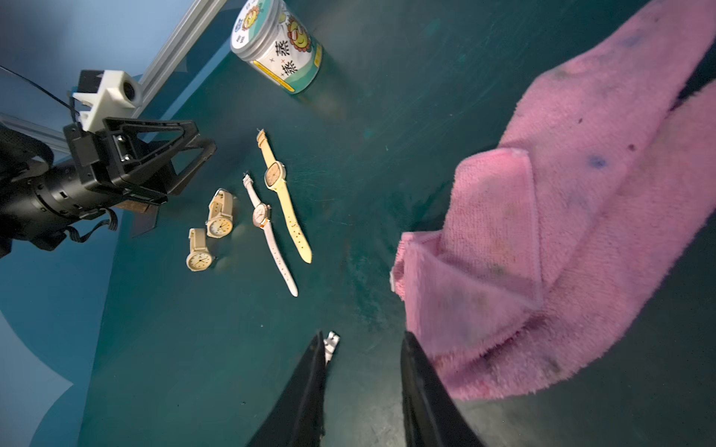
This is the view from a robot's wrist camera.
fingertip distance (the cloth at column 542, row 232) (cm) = 12.8
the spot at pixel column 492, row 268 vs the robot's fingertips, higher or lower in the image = higher
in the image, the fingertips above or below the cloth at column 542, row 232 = below
